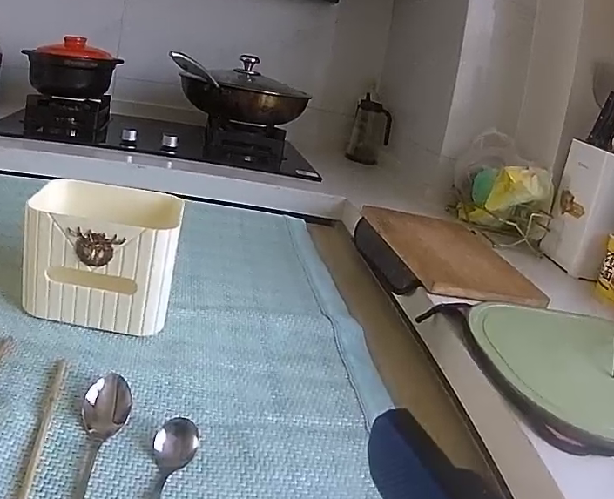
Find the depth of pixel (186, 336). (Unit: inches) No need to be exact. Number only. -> 23
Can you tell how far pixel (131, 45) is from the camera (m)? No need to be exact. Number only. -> 1.41
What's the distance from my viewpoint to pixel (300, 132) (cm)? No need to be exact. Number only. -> 160
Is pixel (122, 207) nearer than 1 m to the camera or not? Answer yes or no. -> Yes
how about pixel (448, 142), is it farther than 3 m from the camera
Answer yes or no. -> No
